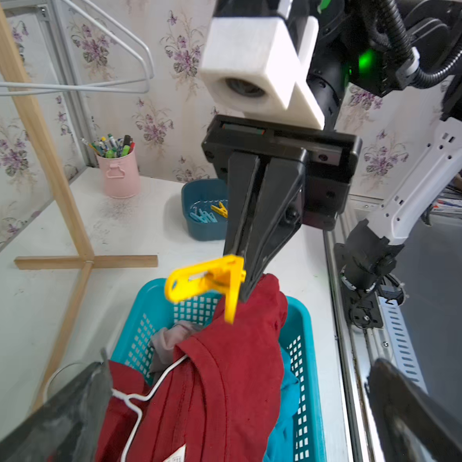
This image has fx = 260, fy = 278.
Counting only the direction the gripper points, the yellow clothespin at column 224, row 271 is ahead of the jaw tips by 4.5 centimeters.
The alignment correction needed for the yellow clothespin at column 224, row 271 in the tool frame is 0.8 centimeters left and 0.9 centimeters up.
